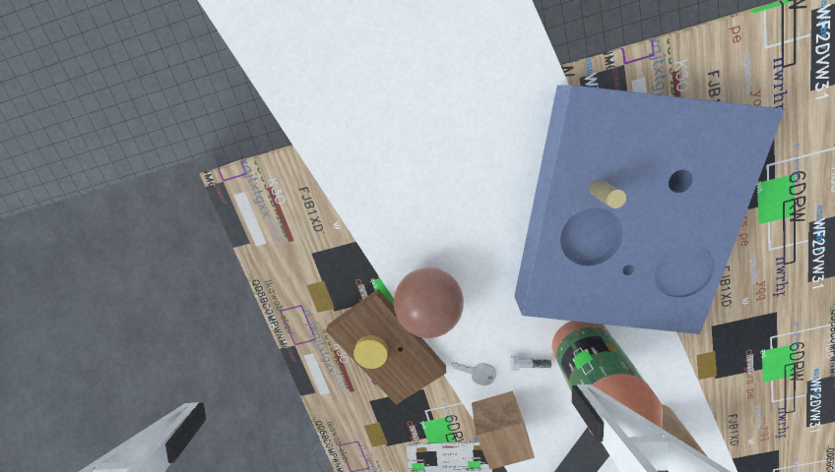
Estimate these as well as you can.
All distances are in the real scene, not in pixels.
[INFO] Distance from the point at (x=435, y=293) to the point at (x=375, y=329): 3 in
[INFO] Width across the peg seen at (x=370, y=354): 1 in
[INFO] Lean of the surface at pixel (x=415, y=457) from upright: 90°
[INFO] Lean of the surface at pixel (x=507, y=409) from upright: 0°
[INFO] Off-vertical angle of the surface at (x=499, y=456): 90°
